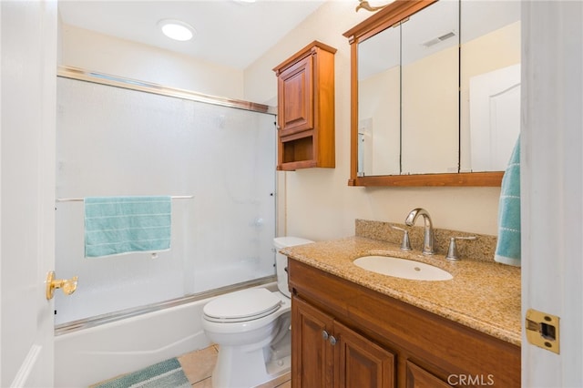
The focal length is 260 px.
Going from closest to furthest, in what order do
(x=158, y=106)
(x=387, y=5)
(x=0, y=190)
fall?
(x=0, y=190) → (x=387, y=5) → (x=158, y=106)

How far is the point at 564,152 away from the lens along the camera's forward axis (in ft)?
1.09

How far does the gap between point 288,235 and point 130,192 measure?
4.15ft

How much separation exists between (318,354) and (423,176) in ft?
3.00

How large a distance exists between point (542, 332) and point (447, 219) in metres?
0.91

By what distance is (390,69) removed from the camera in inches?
54.4

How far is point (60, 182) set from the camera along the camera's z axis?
1745mm

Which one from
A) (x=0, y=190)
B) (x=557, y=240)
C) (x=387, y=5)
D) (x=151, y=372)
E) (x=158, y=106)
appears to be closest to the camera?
(x=557, y=240)

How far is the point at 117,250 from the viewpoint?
1.81 metres

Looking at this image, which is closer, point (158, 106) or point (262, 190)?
point (158, 106)

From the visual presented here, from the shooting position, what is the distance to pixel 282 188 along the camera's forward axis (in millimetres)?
2338

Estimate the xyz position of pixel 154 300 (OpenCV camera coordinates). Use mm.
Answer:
(-1021, 790, 1965)

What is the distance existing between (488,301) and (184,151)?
215 cm

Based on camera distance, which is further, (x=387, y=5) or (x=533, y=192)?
(x=387, y=5)

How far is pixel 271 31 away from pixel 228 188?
4.39 ft

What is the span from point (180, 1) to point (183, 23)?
0.25 metres

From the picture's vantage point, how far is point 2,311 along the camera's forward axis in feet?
1.37

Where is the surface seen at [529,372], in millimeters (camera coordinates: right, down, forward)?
(336, 252, 372)

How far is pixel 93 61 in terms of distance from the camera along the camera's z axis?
212cm

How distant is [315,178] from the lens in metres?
1.90

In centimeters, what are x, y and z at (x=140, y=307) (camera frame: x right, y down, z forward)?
(-104, 78, 182)

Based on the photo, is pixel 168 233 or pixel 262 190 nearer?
pixel 168 233

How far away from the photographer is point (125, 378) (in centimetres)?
164
